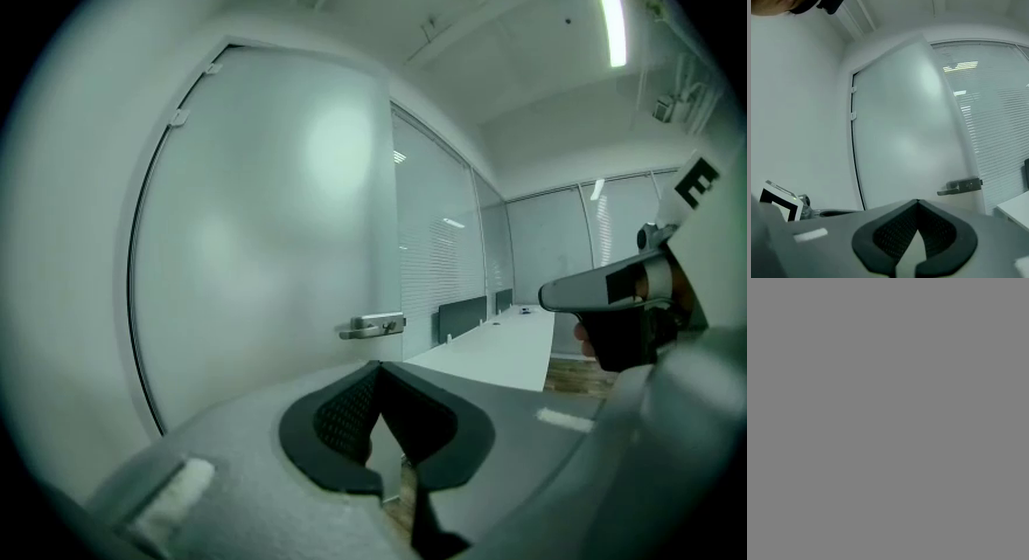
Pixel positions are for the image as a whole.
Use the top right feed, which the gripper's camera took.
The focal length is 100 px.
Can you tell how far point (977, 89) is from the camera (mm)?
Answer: 585 millimetres
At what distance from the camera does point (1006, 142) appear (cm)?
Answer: 42.8 centimetres
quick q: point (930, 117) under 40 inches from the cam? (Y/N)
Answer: Y
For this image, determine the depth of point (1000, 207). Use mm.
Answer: 314 millimetres
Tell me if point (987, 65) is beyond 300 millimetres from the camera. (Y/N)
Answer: Y
